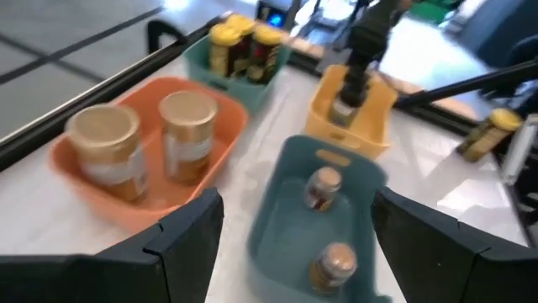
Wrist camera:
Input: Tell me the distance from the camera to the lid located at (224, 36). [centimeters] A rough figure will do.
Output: about 45 cm
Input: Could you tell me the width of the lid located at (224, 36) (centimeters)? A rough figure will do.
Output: about 5 cm
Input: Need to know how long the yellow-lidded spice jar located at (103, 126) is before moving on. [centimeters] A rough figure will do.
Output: about 9 cm
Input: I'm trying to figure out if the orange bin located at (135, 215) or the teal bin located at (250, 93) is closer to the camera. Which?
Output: the orange bin
